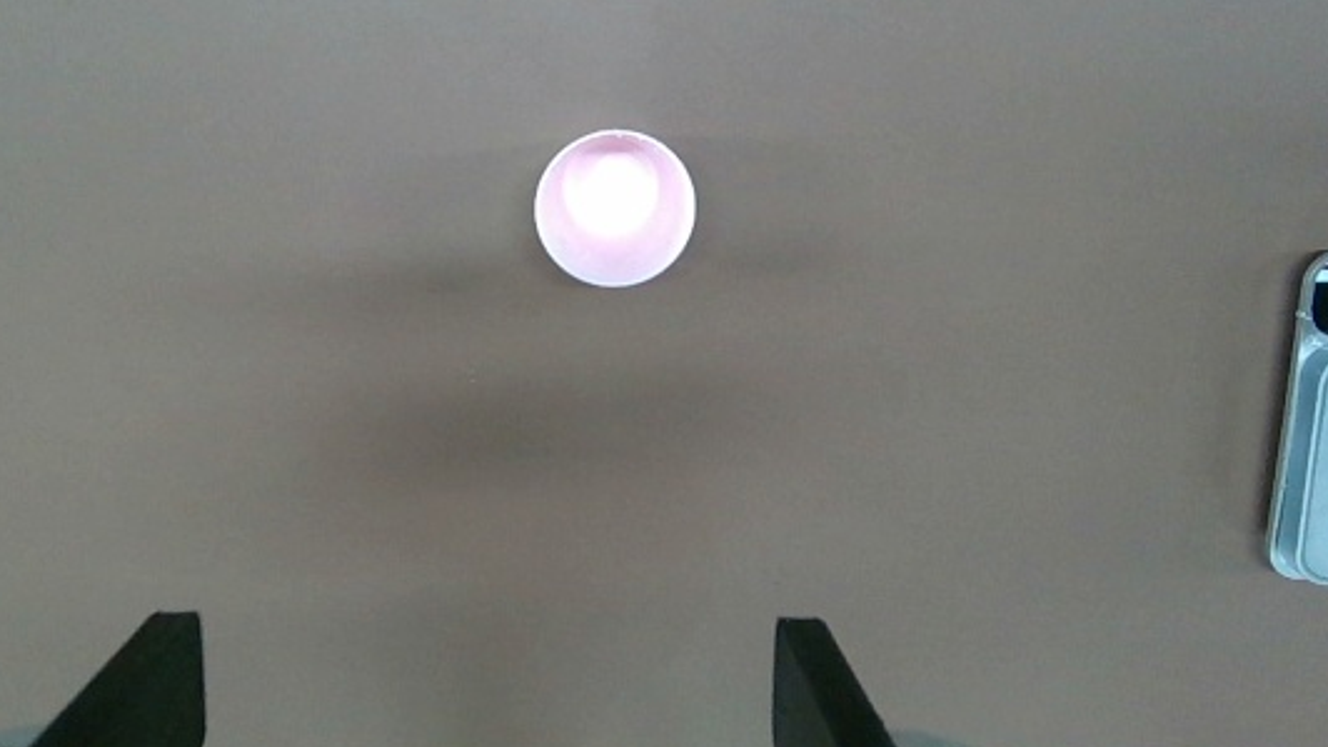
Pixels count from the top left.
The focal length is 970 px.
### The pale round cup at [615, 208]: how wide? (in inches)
About 3.2 in across.

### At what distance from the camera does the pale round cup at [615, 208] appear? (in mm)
Maybe 515 mm.

